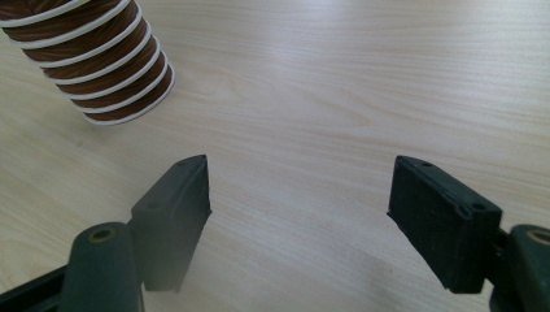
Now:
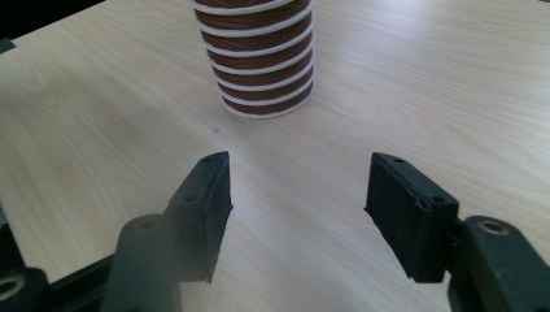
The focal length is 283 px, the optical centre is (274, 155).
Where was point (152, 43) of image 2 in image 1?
[15, 72]
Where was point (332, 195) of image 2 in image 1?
hidden
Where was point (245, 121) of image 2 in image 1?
[108, 128]
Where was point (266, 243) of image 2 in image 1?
hidden
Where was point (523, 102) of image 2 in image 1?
[356, 51]
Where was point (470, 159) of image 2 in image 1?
[309, 112]
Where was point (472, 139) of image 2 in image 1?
[313, 94]
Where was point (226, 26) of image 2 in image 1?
[32, 37]
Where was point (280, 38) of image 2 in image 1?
[99, 38]
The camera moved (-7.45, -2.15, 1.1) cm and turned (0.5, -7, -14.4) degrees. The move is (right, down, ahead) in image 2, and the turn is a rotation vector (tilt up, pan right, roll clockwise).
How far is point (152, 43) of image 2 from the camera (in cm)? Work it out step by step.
Same point in image 1: (15, 72)
Lens distortion: small
With the camera's turn undone = (15, 72) rotated by (-0.5, 7, 14.4) degrees = (97, 30)
Parallax in x = 97 − 152 = -55 px
Pixels from centre = 97 − 274 = -177 px
Depth = (focal length × move right − pixels from centre × move ahead) ÷ parallax = (283 × (-7.45) − (-177) × 1.1) ÷ (-55) = (-2108.35 − (-194.7)) ÷ (-55) = -1913.65 ÷ (-55) = 34.8 cm
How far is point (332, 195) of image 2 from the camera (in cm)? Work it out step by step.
Same point in image 1: hidden, so can't triangulate
Estimated depth ≈ 18.1 cm
